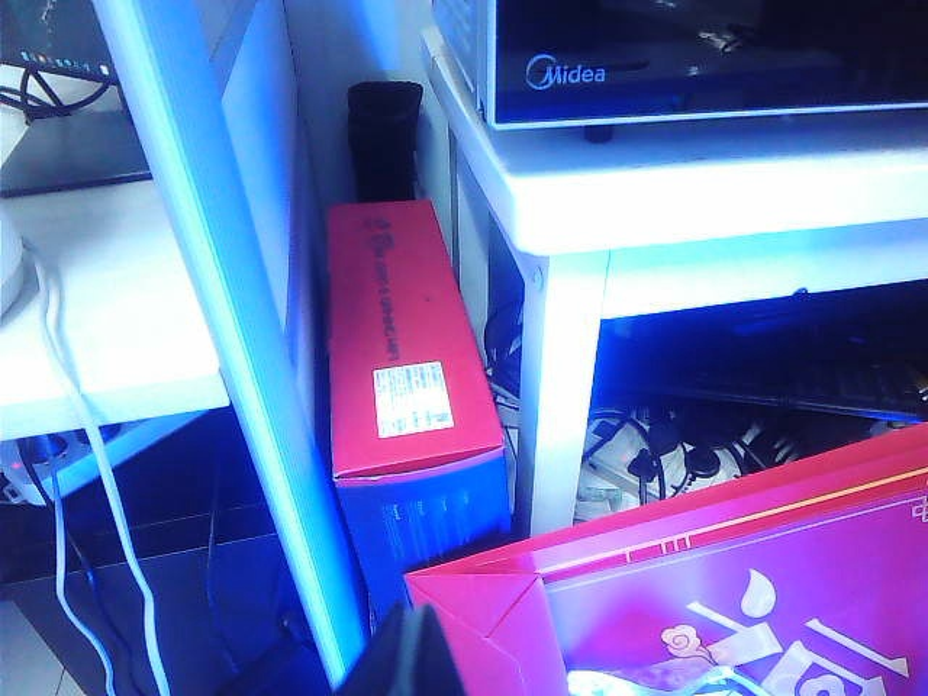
Compared with the fingertips, the red carton @ (399, 350) sits off to the side by 5.1 centimetres to the left.
Looking down the gripper's axis, the fingertips are behind the red carton @ (399, 350) by 35.5 centimetres.
